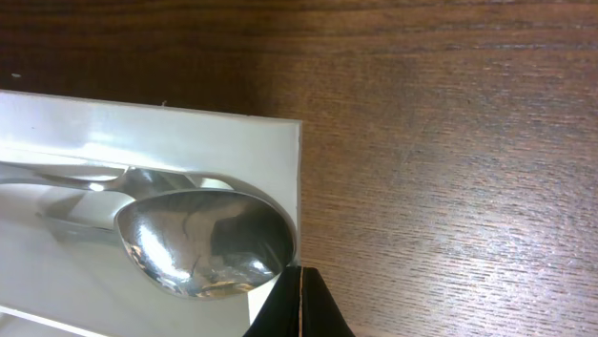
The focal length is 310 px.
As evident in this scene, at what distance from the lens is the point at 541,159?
0.364 feet

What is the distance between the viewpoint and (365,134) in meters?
0.123

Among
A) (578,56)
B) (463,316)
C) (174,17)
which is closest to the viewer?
(578,56)

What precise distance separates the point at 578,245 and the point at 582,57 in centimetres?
7.3

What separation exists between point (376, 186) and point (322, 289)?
0.066 m

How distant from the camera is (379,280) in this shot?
0.501 feet

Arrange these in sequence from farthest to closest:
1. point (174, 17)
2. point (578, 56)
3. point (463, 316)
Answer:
1. point (463, 316)
2. point (174, 17)
3. point (578, 56)

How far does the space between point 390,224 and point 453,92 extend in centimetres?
6.1

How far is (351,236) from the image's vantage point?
0.146 meters

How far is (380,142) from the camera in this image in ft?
0.404

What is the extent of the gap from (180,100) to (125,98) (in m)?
0.030

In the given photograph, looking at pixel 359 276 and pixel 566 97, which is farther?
pixel 359 276

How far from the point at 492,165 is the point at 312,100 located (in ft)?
0.239

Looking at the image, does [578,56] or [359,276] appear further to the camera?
[359,276]

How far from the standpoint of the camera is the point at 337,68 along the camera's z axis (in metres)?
0.115

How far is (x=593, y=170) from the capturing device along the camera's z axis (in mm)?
108

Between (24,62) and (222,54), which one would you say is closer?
(222,54)

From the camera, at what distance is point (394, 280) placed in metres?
0.150

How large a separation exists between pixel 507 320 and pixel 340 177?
0.105 m

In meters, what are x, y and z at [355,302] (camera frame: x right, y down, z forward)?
(0.030, 0.070, 0.163)

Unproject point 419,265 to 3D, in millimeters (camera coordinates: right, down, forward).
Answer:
(56, 45, 143)

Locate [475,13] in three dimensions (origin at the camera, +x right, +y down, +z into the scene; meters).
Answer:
(0.056, -0.049, 0.098)

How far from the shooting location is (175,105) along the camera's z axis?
13.9 centimetres
